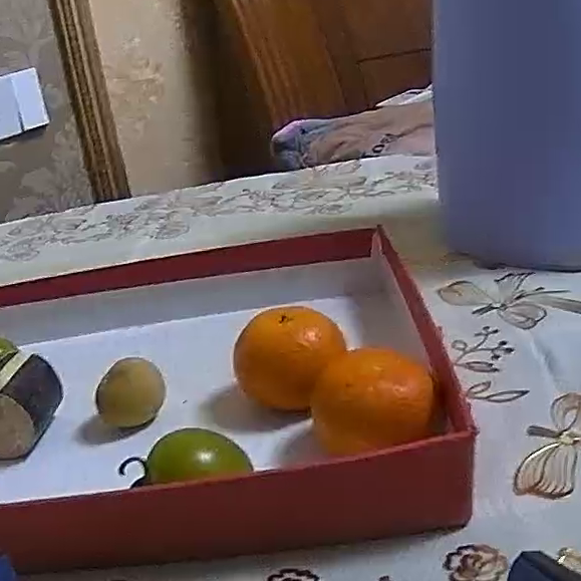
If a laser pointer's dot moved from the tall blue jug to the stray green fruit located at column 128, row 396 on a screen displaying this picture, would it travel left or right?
left
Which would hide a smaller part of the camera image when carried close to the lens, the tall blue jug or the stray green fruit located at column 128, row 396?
the stray green fruit
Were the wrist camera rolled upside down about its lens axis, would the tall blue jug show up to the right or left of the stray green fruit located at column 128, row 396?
left
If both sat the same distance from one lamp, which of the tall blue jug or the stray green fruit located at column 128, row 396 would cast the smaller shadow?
the stray green fruit
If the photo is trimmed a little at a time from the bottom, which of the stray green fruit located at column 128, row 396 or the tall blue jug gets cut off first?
the stray green fruit
